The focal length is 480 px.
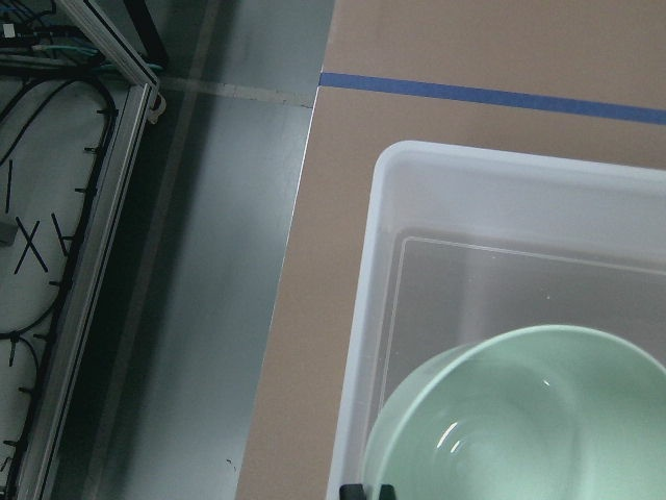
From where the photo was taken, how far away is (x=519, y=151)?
30.1 cm

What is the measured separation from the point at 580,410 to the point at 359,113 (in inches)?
8.36

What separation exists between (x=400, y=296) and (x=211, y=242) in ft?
3.134

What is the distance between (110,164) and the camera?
111.7 centimetres

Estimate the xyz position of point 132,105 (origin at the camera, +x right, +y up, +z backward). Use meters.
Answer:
(-0.477, 0.349, -1.149)

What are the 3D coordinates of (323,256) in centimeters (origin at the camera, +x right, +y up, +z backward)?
(-0.6, -0.2, -29.8)

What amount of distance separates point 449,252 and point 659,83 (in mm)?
170

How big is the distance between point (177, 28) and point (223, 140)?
1.205 ft

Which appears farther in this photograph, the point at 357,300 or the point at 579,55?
the point at 579,55

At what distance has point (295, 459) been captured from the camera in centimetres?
27.6

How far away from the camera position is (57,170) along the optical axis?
3.692 ft

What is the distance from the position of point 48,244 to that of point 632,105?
3.761 feet

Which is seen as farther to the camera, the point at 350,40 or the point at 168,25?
the point at 168,25

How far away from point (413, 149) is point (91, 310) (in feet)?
3.430

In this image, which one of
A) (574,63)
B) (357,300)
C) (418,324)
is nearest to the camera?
(357,300)

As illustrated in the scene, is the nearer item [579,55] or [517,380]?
[517,380]

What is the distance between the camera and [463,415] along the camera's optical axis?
247 mm

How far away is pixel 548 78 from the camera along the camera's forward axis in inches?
12.13

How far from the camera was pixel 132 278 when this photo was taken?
117.9cm

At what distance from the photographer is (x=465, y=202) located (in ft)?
0.823

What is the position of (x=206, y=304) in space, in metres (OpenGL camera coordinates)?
(-0.301, -0.123, -1.150)

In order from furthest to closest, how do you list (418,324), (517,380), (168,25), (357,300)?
(168,25), (418,324), (517,380), (357,300)

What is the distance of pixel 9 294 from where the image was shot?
1.073 m
